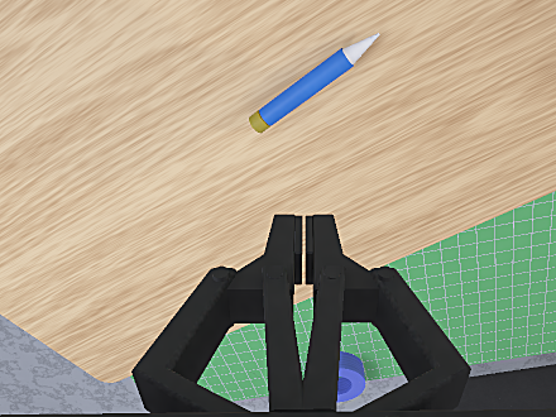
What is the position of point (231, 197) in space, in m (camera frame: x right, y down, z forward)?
(-0.035, -0.009, 0.344)

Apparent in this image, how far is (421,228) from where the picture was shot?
0.35 metres

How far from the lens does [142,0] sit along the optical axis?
260 millimetres

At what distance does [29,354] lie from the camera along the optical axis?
6.741ft

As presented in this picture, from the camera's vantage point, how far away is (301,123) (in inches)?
11.88

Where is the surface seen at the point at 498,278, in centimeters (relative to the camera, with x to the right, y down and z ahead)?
(20.0, 6.4, 38.6)

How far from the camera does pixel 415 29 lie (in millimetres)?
258

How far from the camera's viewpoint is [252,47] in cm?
27.2

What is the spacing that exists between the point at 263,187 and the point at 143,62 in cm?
12.1

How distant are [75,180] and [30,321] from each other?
18.0cm

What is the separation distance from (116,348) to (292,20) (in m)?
0.36

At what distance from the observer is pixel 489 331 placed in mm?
430

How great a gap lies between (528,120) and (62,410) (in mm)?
2576

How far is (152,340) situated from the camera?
0.45 metres

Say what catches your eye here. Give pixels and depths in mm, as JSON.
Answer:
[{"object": "marker", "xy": [308, 85], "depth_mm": 271}]
